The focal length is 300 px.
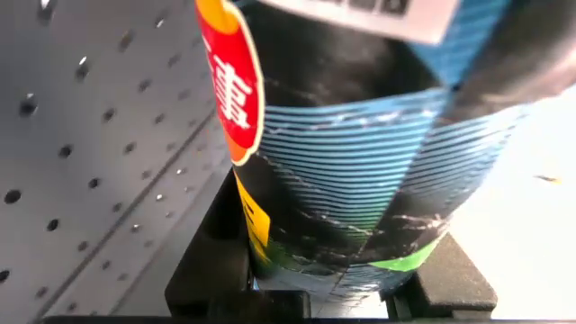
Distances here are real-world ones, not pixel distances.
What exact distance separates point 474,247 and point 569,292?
6.4cm

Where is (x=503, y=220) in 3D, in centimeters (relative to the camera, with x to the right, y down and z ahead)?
(17.0, 4.2, 22.6)

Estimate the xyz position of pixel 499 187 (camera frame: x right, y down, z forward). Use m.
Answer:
(0.184, 0.018, 0.250)

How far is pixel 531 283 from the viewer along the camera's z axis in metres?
0.20

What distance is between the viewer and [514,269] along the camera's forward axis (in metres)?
0.20

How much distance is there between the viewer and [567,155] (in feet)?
0.91

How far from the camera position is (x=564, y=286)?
0.20 m

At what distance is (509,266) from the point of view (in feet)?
0.67

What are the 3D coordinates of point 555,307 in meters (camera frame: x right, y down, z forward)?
(0.177, 0.092, 0.190)

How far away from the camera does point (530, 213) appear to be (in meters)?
0.23

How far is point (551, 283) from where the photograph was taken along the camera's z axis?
199mm

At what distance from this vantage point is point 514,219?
8.97 inches

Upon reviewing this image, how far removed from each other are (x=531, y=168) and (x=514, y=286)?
0.12 metres

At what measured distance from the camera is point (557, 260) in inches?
8.27
